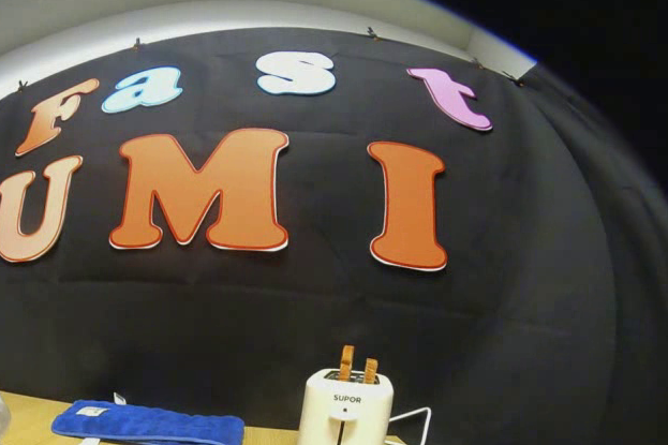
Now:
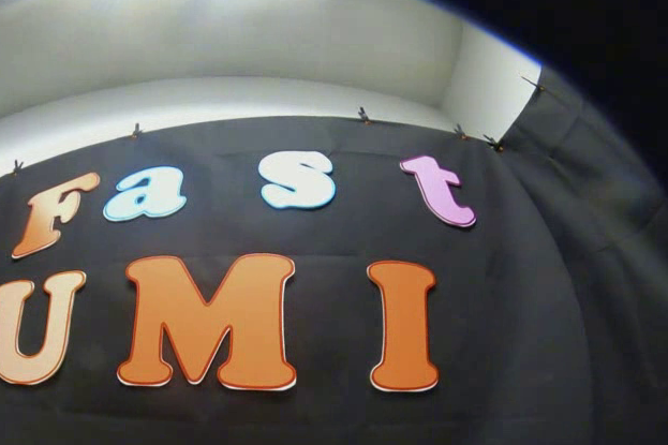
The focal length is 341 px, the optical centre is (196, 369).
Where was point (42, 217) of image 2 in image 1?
[44, 119]
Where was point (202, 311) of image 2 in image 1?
[192, 178]
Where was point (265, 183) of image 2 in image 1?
[262, 75]
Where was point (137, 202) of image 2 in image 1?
[134, 96]
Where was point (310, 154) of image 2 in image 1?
[310, 55]
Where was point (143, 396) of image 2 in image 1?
[134, 259]
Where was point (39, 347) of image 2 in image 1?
[38, 225]
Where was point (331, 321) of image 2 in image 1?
[328, 190]
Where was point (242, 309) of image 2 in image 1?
[233, 175]
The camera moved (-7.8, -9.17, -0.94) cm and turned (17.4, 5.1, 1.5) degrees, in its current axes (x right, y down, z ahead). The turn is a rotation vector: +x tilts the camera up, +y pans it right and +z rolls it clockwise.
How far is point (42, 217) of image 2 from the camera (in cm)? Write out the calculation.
Match in image 1: (44, 119)
Lens distortion: too large to triangulate
Depth by eye: about 84.6 cm
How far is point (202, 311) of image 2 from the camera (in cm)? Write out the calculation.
Match in image 1: (192, 178)
Lens distortion: too large to triangulate
Depth by eye: about 66.4 cm
